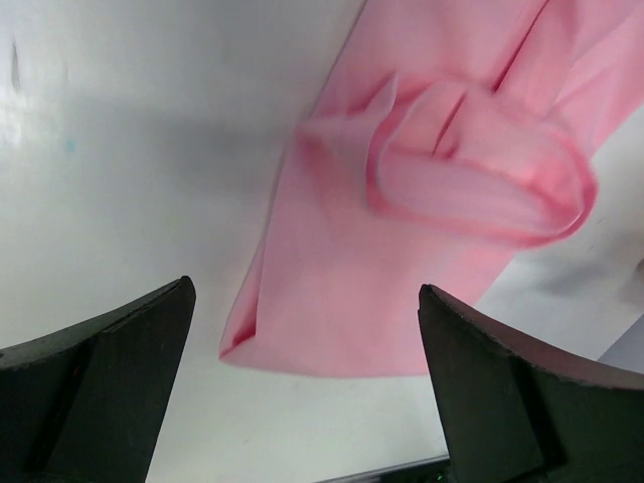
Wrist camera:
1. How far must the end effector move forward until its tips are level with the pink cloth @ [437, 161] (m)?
Approximately 0.096 meters.
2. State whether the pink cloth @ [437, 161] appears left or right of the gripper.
Right.
